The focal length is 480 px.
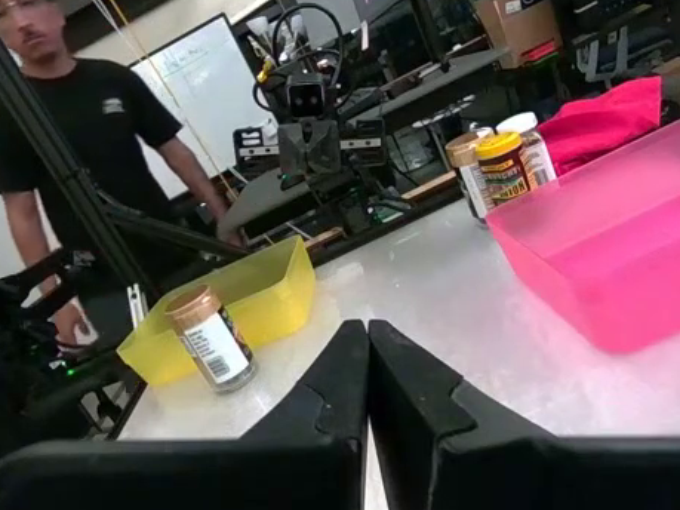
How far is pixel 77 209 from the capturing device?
28.20 inches

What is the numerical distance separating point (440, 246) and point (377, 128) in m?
0.169

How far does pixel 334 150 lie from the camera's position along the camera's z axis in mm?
569

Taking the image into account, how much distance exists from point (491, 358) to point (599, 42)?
2.166 m

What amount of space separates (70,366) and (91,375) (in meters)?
0.085

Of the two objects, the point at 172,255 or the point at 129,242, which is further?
the point at 172,255

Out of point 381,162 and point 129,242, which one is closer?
point 381,162

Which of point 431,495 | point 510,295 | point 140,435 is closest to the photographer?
point 431,495

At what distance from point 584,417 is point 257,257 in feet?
1.770

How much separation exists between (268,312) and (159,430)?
0.179 metres

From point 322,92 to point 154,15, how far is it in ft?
7.737

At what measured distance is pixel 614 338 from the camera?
1.054 ft

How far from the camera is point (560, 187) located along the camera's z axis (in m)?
0.460

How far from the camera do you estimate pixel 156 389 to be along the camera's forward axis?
62.8 cm

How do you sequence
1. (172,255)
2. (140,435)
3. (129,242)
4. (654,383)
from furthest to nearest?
(172,255) > (129,242) > (140,435) > (654,383)

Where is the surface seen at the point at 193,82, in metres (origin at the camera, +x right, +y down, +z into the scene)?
(-0.718, -0.843, 2.326)

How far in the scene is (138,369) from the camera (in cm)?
62.5

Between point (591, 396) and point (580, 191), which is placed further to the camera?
point (580, 191)

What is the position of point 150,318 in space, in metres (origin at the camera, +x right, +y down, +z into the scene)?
(-0.283, 0.094, 0.706)

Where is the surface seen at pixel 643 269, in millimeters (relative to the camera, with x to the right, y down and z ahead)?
(183, 8, 295)

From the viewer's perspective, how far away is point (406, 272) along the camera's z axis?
0.602 metres

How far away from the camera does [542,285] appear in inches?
15.25

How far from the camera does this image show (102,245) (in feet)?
2.429
